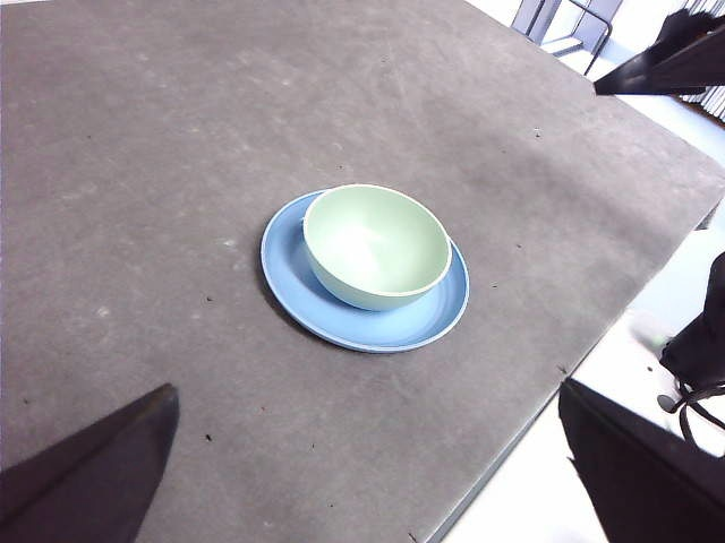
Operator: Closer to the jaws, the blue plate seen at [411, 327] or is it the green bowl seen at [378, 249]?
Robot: blue plate
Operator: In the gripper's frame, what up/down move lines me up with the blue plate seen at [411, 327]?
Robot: down by 14.0 cm
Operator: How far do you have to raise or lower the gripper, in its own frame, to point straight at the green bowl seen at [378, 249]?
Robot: down by 9.0 cm
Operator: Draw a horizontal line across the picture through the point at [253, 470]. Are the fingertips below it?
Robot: no
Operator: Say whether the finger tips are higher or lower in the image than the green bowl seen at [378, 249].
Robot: lower
